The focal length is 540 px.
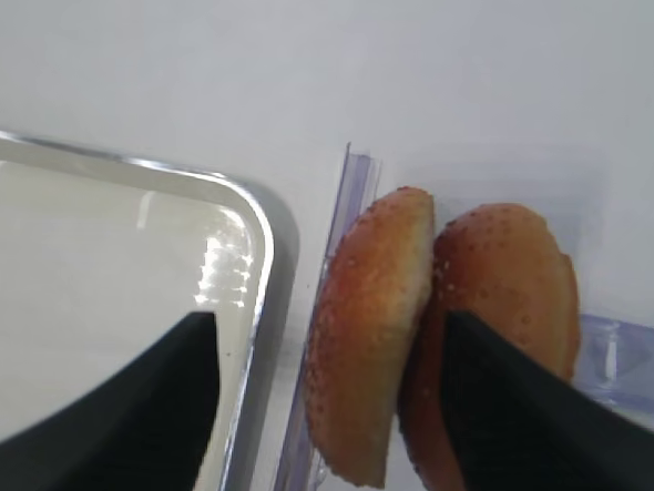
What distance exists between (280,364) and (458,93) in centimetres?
13.9

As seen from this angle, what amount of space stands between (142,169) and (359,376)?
128 millimetres

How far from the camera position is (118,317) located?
23.5 cm

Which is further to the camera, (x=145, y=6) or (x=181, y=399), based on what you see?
(x=145, y=6)

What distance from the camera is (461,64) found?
0.23 meters

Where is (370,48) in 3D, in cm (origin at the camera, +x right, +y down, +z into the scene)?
(1.9, -8.5, 23.3)

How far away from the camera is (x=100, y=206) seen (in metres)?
0.24

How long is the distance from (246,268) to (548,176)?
0.13 m

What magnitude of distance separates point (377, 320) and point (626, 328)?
14.2 cm

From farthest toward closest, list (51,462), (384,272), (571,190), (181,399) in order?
1. (571,190)
2. (384,272)
3. (181,399)
4. (51,462)

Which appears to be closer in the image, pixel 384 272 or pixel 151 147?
pixel 384 272

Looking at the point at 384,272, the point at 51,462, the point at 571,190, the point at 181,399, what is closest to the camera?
the point at 51,462

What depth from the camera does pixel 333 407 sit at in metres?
0.14

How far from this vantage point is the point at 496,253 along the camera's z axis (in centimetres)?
14.8

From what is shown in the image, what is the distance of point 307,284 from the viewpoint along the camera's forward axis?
23.3cm

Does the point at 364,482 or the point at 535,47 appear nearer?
the point at 364,482

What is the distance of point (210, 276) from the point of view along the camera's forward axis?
0.763ft

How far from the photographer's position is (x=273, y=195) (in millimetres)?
235

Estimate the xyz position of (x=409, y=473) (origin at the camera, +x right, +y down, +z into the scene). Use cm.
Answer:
(3.5, 9.5, 22.9)

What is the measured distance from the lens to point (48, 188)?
0.777 feet

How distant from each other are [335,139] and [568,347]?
0.13 meters

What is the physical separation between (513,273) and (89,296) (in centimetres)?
17.8

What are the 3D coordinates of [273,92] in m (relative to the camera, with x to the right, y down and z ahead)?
(-0.023, -0.067, 0.236)
